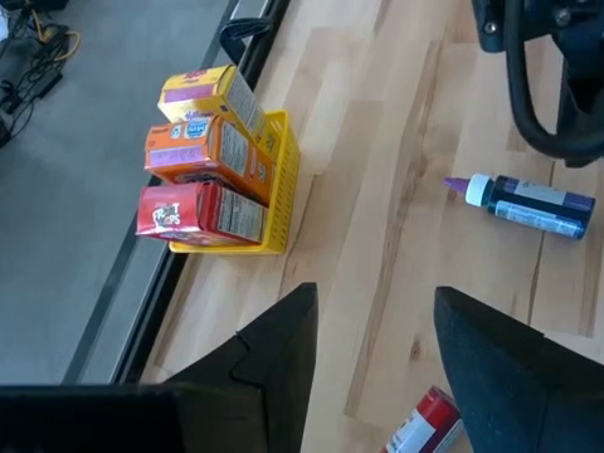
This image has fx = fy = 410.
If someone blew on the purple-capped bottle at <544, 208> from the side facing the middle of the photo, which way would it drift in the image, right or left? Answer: Right.
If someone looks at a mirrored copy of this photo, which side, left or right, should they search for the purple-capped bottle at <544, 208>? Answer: Left.
